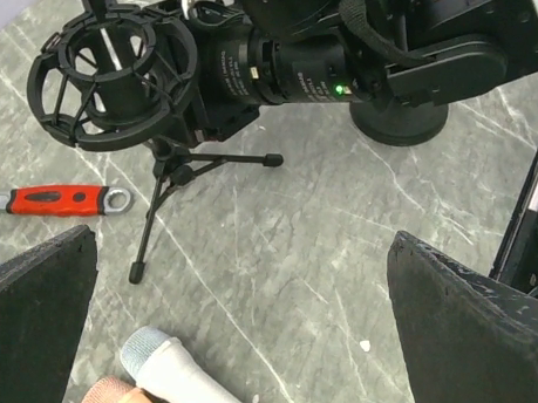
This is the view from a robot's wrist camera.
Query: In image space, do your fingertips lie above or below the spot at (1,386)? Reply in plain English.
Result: In the photo, the fingertips are above the spot at (1,386).
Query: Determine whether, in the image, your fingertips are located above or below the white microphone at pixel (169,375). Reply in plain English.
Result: In the image, the fingertips are above the white microphone at pixel (169,375).
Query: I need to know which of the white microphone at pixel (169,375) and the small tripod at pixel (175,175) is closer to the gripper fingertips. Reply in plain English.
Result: That's the white microphone.
